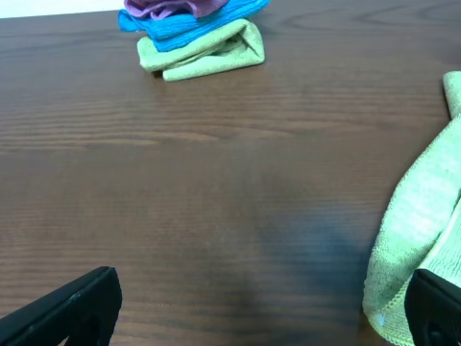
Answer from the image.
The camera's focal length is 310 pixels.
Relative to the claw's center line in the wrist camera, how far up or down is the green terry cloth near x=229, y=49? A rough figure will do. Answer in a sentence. In the gripper frame, the vertical correction needed to align with the green terry cloth near x=229, y=49 is 4 cm up.
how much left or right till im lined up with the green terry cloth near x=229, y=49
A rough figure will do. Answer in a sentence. The lateral shift required before the jaws line up with the green terry cloth near x=229, y=49 is 4 cm left.
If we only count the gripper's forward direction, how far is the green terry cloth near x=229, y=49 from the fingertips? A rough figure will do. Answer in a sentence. The axial distance from the jaws to the green terry cloth near x=229, y=49 is 35 cm.
